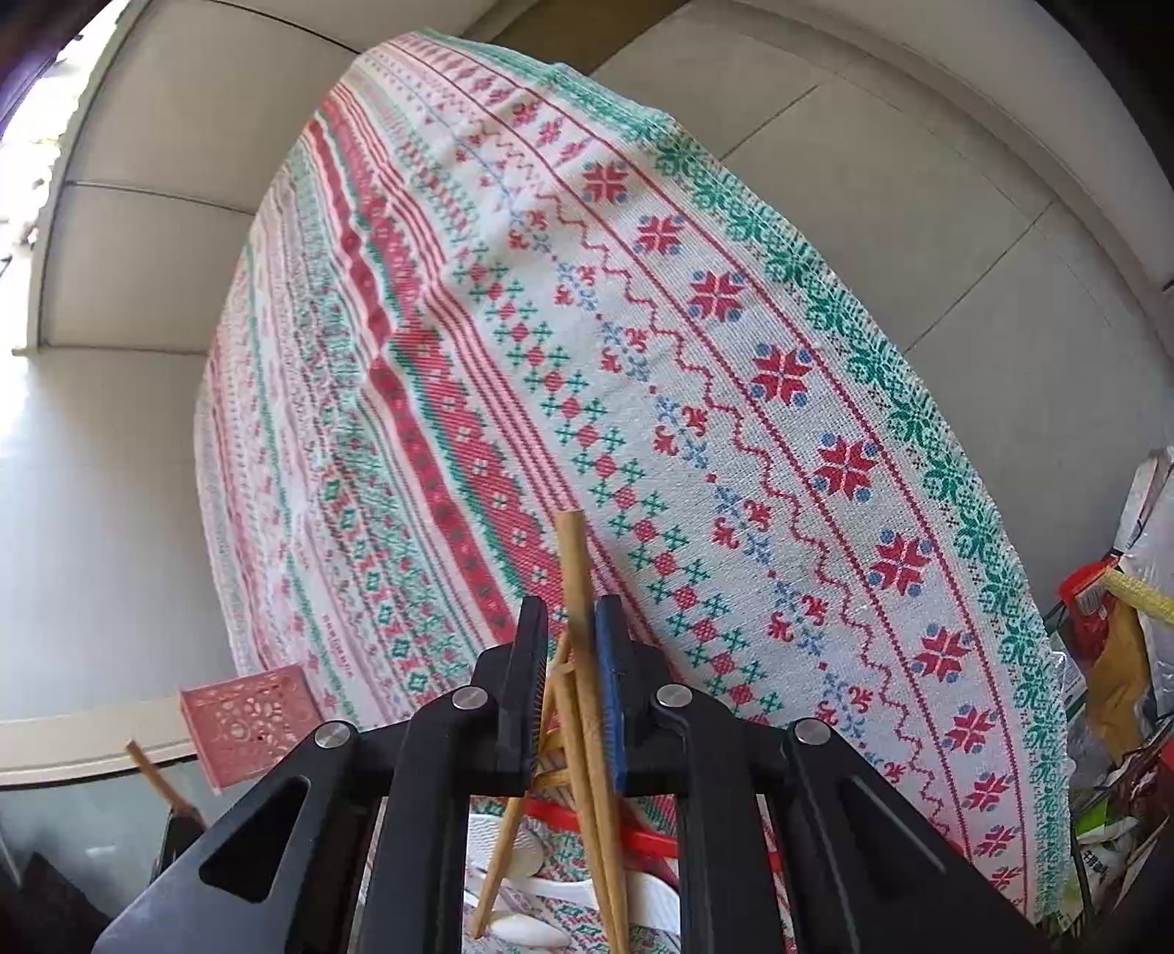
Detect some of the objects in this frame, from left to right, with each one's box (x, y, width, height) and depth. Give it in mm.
1. pink patterned box: [180, 665, 142, 128]; 208 mm
2. patterned tablecloth: [196, 34, 872, 883]; 156 mm
3. red plastic utensil: [525, 798, 256, 75]; 152 mm

